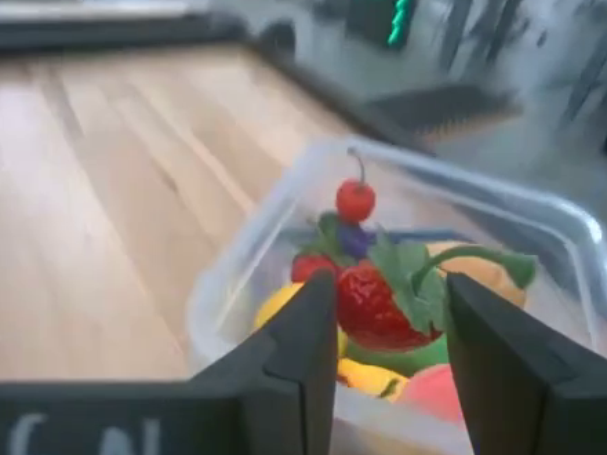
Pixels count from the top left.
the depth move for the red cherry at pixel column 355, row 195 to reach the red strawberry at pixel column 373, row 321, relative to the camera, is closer
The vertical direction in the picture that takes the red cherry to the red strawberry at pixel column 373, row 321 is down.
